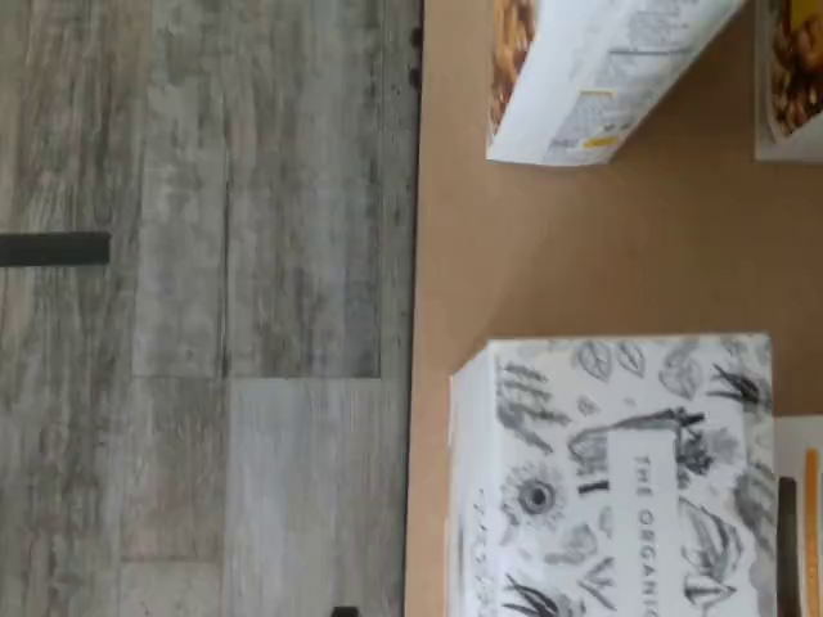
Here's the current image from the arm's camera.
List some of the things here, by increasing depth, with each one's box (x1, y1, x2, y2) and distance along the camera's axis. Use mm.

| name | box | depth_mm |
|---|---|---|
| white food box | [446, 334, 777, 617] | 169 |
| white food box | [487, 0, 745, 166] | 272 |
| white food box | [756, 0, 823, 162] | 336 |

